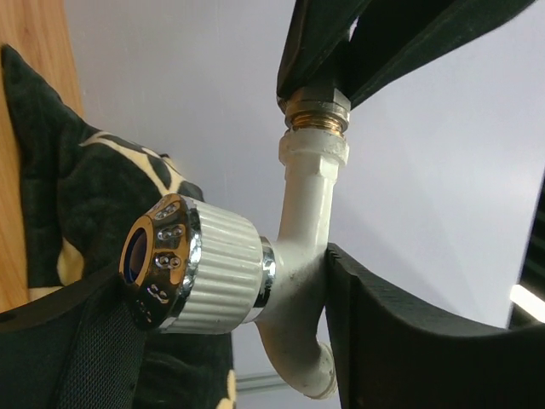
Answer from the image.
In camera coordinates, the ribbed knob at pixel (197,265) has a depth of 3.7 in.
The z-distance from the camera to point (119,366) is 4.0 in.
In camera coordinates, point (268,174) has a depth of 27.8 in.
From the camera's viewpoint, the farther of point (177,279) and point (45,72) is point (45,72).
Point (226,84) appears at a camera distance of 24.9 in.
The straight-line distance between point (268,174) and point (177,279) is 24.5 in.
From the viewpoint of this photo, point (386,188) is 30.0 in away.
